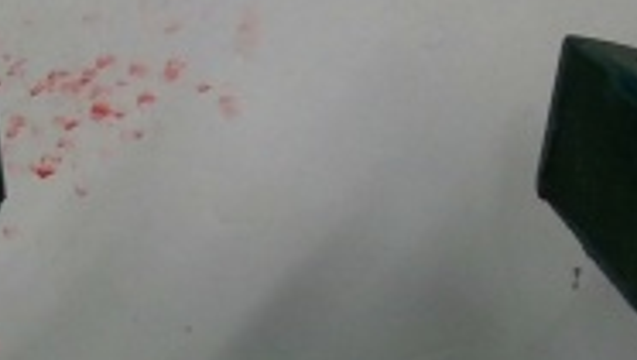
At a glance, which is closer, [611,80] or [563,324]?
[611,80]

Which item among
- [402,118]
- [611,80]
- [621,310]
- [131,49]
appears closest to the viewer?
[611,80]

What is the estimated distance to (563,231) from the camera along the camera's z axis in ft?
0.40

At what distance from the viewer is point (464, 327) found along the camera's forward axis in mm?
118

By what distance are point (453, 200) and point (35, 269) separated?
0.08 meters

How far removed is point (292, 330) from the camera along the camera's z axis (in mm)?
123

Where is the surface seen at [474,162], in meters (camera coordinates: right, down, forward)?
(0.026, -0.003, 0.129)

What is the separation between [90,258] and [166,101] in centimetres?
3.5

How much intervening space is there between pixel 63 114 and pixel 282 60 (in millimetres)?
49

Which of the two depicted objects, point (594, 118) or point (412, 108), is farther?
point (412, 108)

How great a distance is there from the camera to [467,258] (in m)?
0.12

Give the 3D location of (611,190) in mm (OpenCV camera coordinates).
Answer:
(34, 1, 93)

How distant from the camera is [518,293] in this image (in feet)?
0.39

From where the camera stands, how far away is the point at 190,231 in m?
0.13

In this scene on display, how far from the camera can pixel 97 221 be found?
14.0 centimetres

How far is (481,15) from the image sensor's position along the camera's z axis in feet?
0.47

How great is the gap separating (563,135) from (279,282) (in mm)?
52

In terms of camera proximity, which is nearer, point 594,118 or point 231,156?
point 594,118

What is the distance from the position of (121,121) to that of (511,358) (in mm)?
86

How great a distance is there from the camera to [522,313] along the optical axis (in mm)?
117

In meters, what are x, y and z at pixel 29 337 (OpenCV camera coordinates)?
(-0.052, 0.029, 0.131)

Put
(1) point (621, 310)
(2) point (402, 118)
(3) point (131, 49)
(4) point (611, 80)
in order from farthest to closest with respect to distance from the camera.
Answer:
1. (3) point (131, 49)
2. (2) point (402, 118)
3. (1) point (621, 310)
4. (4) point (611, 80)
